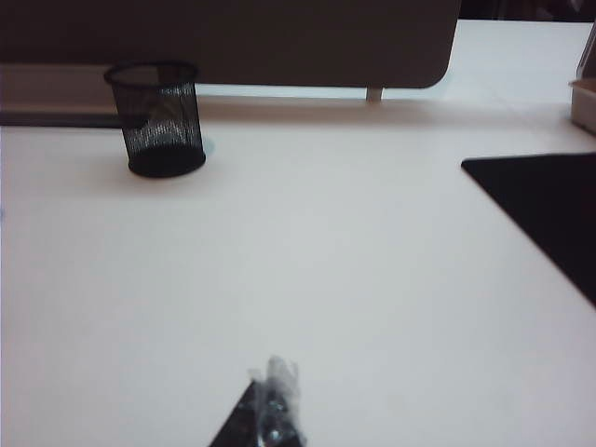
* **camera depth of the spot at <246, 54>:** 61.9 centimeters
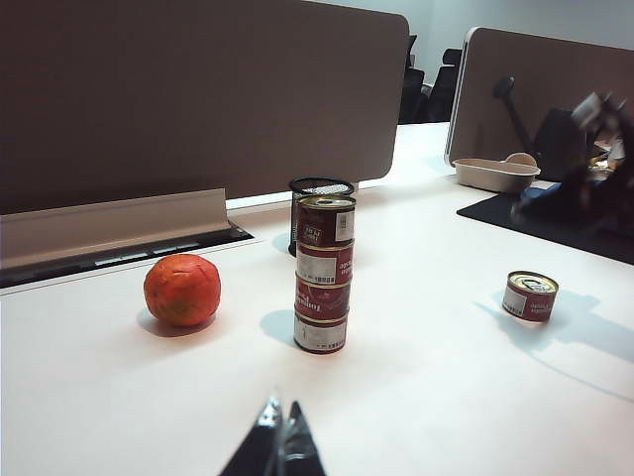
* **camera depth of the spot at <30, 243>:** 58.4 centimeters
